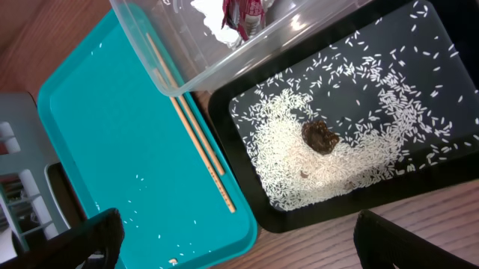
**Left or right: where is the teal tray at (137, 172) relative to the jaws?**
left

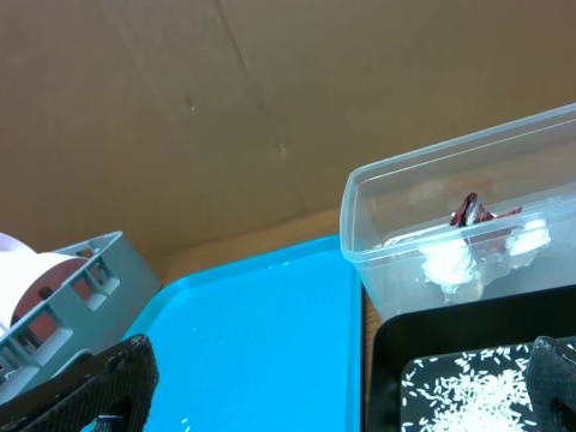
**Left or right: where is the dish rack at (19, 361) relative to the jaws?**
left

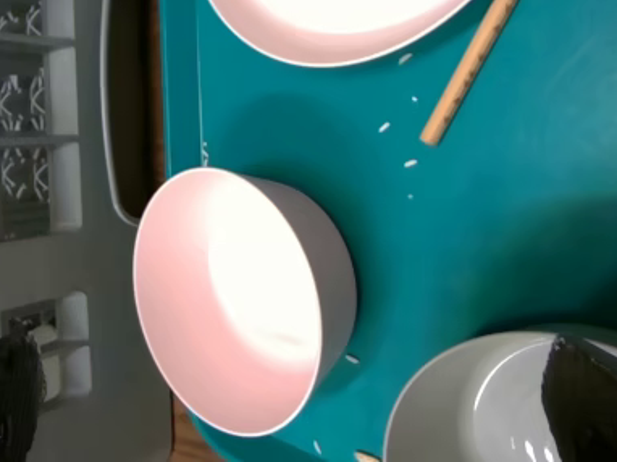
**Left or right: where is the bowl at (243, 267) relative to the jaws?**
left

